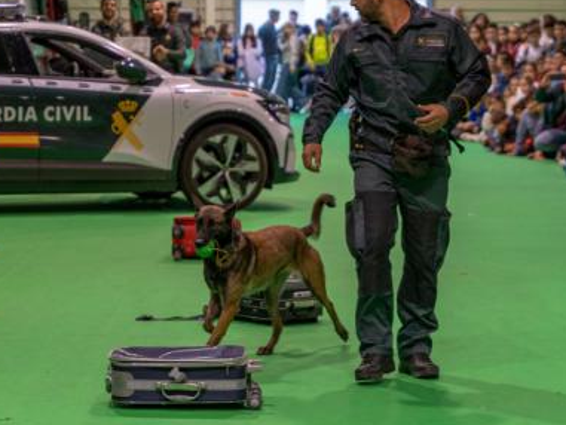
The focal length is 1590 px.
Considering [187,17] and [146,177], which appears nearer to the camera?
[146,177]

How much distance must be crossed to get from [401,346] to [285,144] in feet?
23.6

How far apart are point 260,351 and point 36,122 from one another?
6.64 m

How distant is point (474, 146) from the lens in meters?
26.2

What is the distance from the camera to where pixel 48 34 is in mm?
14639

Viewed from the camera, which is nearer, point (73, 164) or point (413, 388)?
point (413, 388)

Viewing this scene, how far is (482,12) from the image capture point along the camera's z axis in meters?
34.5

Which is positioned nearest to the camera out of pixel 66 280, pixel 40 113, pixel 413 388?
pixel 413 388

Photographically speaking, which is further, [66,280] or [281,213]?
[281,213]

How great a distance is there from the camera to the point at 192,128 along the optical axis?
1488 cm

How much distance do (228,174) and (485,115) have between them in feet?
42.3

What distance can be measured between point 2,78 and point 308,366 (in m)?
7.26

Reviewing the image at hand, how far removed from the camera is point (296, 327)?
9.33m

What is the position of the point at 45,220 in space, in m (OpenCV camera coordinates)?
(-2.19, 0.07, 14.63)

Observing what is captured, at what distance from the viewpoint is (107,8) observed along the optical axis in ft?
60.6

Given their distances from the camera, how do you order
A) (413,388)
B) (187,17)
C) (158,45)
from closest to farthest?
(413,388), (158,45), (187,17)

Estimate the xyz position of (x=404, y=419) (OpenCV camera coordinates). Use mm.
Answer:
(533, 908, 6981)

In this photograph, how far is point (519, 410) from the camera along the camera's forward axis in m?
7.21

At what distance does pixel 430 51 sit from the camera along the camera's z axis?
775 cm

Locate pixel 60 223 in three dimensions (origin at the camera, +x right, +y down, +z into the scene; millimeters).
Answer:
(-2025, 100, 14406)

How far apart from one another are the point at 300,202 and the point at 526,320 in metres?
6.78

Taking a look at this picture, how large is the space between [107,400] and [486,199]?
33.7ft

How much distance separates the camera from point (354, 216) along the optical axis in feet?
25.8
